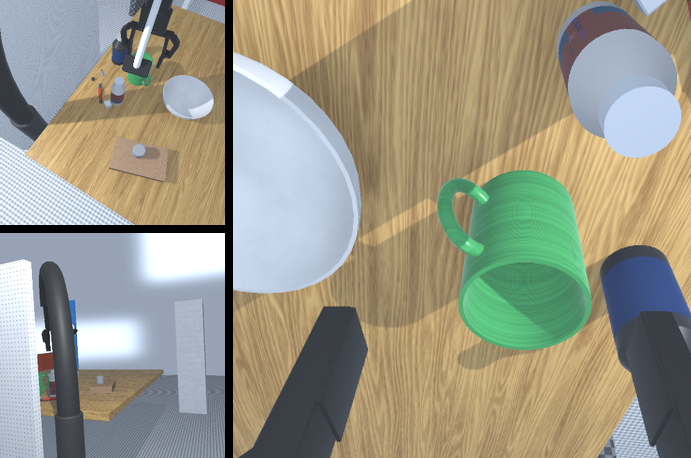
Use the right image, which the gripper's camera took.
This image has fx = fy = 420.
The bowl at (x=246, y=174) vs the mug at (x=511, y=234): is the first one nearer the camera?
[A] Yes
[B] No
B
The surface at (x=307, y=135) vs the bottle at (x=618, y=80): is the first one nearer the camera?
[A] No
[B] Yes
A
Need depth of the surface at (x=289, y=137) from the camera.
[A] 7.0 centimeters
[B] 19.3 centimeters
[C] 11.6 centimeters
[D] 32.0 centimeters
D
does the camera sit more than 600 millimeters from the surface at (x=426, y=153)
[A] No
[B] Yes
A
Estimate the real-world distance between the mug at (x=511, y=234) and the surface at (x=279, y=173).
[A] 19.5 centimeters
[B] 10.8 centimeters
A
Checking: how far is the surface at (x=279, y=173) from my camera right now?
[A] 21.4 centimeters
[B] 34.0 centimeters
B
